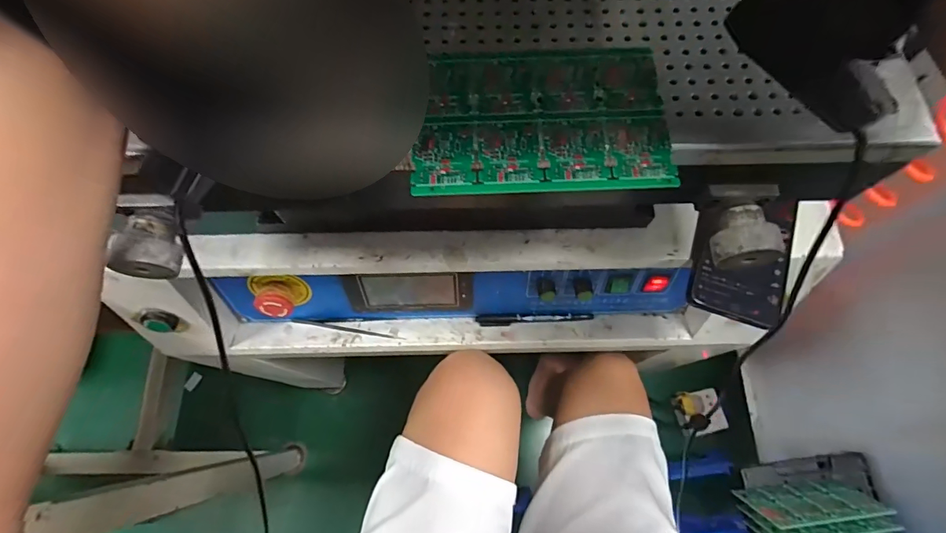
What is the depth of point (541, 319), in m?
0.531
